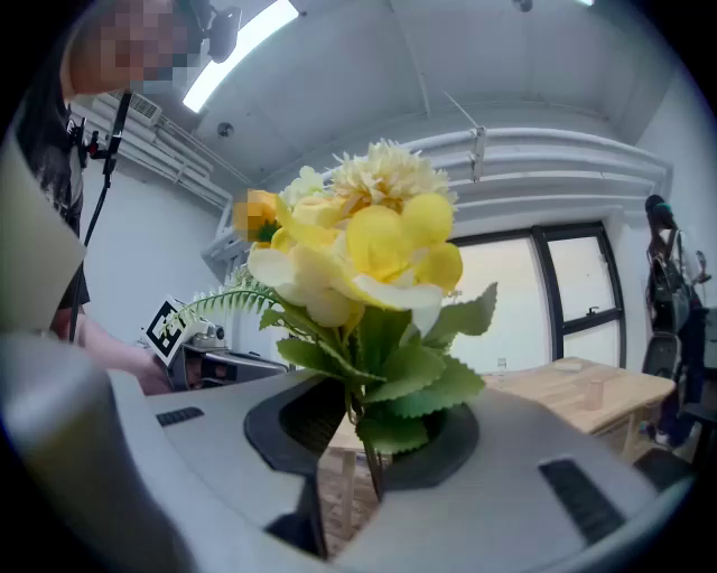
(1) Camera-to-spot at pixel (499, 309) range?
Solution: 115.1 cm
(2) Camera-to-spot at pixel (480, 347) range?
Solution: 115.5 cm
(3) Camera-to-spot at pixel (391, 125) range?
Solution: 143.7 cm
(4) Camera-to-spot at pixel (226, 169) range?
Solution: 164.5 cm
